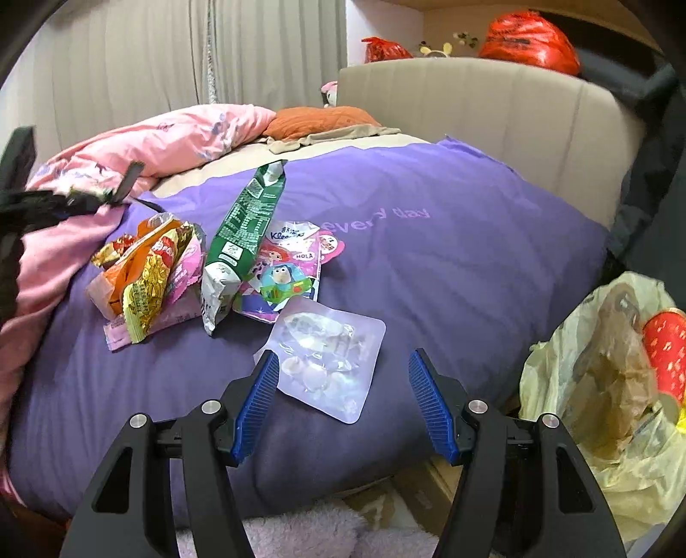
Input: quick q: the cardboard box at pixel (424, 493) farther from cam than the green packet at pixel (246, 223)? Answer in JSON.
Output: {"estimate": true}
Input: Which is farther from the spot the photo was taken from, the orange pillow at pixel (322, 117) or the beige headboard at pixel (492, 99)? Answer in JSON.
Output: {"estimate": "orange pillow"}
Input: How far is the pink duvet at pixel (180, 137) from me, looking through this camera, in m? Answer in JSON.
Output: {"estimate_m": 0.563}
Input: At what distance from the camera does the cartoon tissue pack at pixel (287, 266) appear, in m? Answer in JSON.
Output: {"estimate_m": 0.217}
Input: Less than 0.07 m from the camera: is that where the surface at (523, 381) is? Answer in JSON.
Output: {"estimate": false}
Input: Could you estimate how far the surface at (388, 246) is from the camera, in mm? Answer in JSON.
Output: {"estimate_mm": 283}
